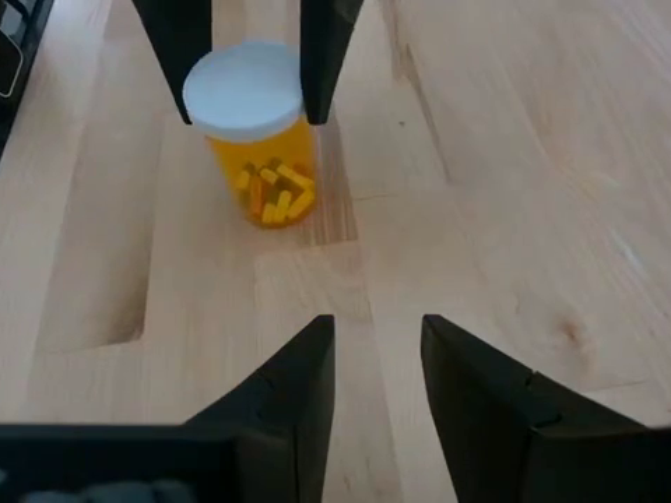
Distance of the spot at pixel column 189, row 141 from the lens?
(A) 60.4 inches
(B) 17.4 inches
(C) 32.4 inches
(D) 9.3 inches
(D) 9.3 inches
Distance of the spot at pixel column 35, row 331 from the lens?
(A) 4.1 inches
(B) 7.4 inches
(B) 7.4 inches
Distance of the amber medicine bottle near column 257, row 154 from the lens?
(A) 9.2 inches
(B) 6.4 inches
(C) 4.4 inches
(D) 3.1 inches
(B) 6.4 inches
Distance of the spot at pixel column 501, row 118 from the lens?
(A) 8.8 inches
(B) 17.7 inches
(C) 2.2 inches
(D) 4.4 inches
(A) 8.8 inches
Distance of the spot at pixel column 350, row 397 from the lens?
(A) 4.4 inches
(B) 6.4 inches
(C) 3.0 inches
(B) 6.4 inches
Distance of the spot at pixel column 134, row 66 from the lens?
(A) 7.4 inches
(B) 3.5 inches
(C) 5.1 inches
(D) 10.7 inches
(D) 10.7 inches
